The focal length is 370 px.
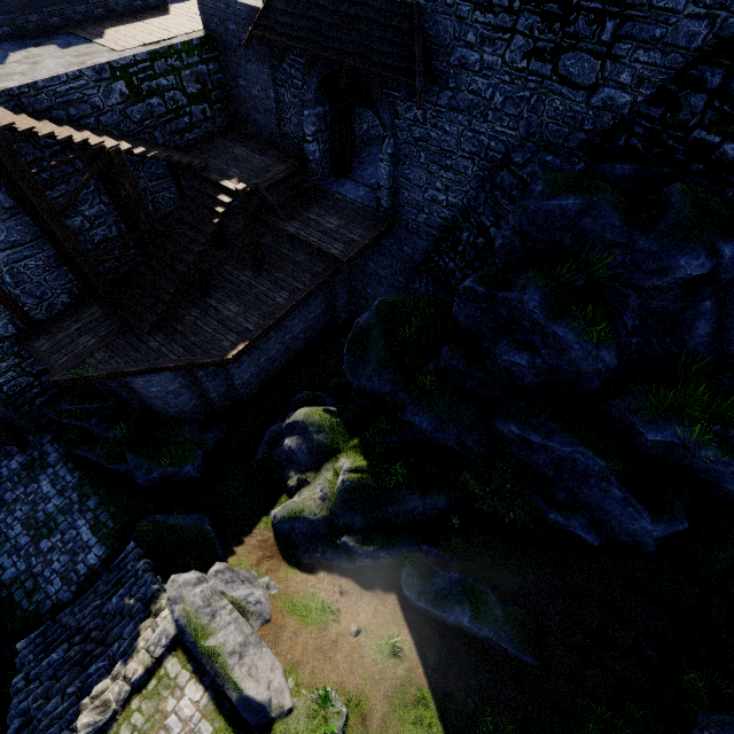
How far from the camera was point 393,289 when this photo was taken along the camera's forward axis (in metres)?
15.7

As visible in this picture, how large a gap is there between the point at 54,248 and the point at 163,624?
37.8ft

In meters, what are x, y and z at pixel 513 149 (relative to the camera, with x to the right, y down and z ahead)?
(3.79, -5.63, 9.51)

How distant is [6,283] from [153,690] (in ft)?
39.5

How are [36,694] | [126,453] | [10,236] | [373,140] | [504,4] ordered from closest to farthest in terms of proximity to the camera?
[504,4] → [36,694] → [10,236] → [126,453] → [373,140]

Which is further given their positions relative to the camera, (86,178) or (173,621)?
(86,178)

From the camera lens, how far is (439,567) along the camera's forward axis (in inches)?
422

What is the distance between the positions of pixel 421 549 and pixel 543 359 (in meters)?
6.49

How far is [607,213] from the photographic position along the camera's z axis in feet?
23.7

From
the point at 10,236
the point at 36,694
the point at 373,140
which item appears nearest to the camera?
the point at 36,694

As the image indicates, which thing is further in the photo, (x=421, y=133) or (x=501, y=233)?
(x=421, y=133)

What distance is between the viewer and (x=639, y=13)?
684cm

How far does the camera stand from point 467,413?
401 inches

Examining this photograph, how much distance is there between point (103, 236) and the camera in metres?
12.8

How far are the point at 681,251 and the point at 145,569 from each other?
1513 centimetres

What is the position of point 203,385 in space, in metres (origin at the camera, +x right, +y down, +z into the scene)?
(-6.03, 0.70, 13.55)

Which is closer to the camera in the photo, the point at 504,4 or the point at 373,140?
the point at 504,4

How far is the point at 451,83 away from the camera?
9391mm

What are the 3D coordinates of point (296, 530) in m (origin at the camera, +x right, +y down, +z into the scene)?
(-2.27, 5.26, 11.82)

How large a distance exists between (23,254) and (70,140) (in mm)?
4130

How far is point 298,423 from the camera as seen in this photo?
1223 cm

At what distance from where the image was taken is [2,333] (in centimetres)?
1183

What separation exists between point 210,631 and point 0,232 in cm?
1225
